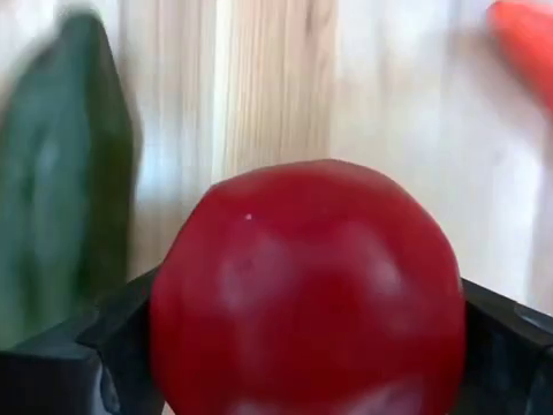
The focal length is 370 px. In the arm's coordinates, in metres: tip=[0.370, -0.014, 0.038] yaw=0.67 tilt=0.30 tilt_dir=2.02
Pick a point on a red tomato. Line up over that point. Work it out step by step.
Red tomato: pixel (308, 288)
Spot straight below the gripper: (294, 276)
Gap right in the picture ≈ -0.005 m, ignoring height (the point only appears right of the landing spot because of the viewpoint)
Gap up in the picture ≈ 0.009 m, ignoring height (the point only appears below the landing spot because of the viewpoint)
Picture right, in the arm's axes = (cos(yaw), sin(yaw)) = (cos(0.67), sin(0.67)) = (0.784, 0.621)
Picture up, in the arm's axes = (-sin(yaw), cos(yaw)) = (-0.621, 0.784)
Move = gap right × picture right + gap up × picture up = -0.005 × (0.784, 0.621) + 0.009 × (-0.621, 0.784) = (-0.010, 0.004) m
Target = tip + move = (0.370, -0.014) + (-0.010, 0.004) = (0.360, -0.010) m
Length of the move = √((-0.010)² + 0.004²) = 0.011 m
Already lined up (within 0.02 m)? 0.011 < 0.02, so yes
